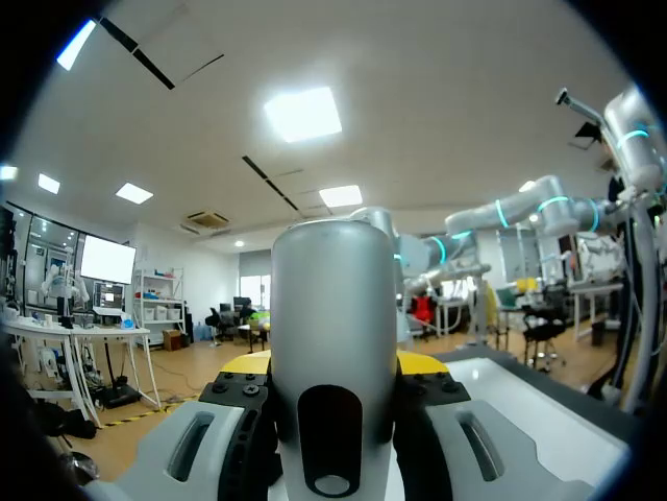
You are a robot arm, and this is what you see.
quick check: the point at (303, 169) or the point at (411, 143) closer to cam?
point at (411, 143)
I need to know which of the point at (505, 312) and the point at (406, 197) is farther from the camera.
point at (406, 197)
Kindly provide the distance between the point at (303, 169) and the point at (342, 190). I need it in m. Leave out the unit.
0.80
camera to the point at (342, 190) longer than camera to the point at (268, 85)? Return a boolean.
true
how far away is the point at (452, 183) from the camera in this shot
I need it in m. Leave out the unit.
3.03
